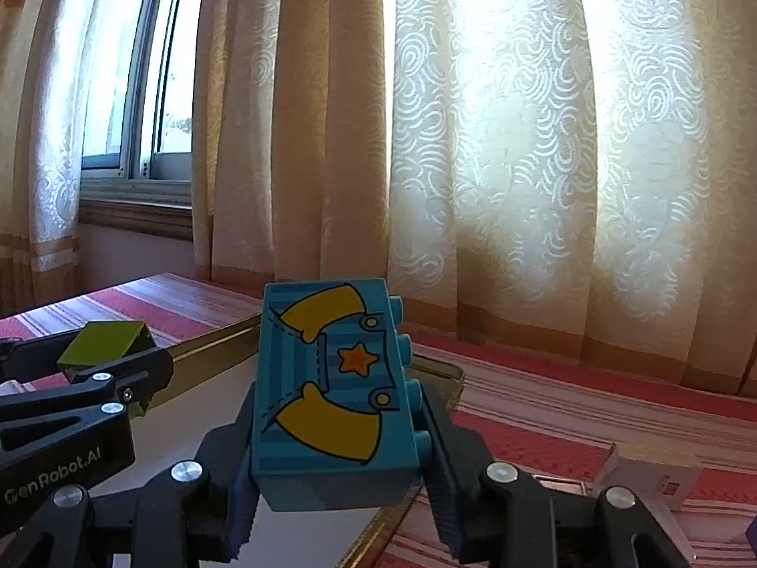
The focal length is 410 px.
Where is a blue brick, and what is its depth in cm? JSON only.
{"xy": [330, 395], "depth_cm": 9.9}
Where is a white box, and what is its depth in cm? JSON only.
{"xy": [657, 472], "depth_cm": 19.4}
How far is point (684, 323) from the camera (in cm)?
35.7
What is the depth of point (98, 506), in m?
0.067
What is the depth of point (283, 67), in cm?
48.2
